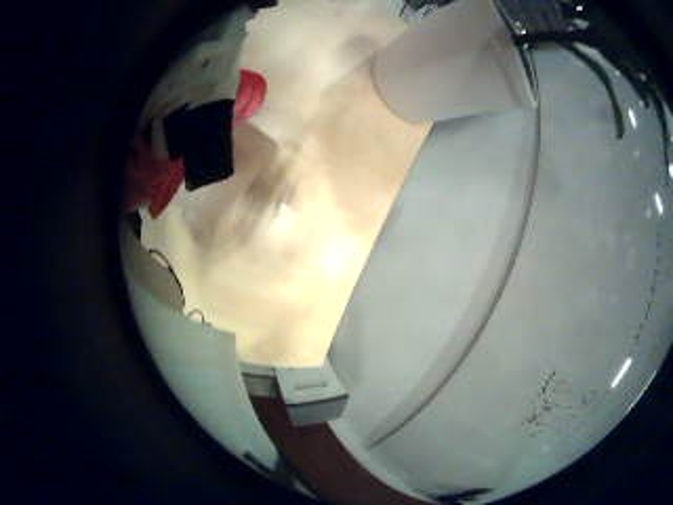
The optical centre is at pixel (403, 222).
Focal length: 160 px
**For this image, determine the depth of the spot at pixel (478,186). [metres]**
0.66 metres

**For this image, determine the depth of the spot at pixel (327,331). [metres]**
0.25 metres

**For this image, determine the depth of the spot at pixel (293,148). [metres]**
0.16 metres

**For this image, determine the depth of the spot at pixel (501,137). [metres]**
0.66 metres

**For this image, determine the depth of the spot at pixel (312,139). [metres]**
0.18 metres

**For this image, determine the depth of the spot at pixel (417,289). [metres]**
0.68 metres

